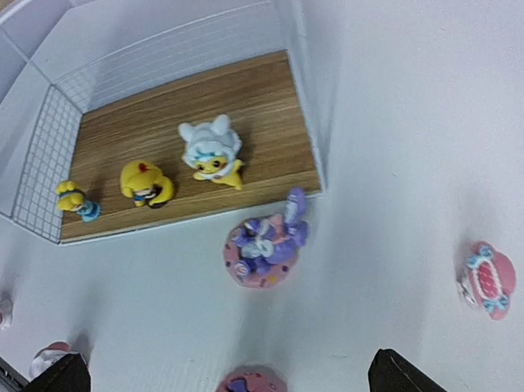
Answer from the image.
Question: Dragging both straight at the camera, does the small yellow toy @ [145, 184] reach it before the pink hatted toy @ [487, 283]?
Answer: No.

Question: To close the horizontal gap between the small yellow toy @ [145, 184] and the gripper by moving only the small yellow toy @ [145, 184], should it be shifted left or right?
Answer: Right.

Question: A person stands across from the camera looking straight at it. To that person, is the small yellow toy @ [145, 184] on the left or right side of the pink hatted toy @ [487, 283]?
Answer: Right.

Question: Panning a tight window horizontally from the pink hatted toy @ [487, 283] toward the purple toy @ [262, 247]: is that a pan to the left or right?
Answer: Left.

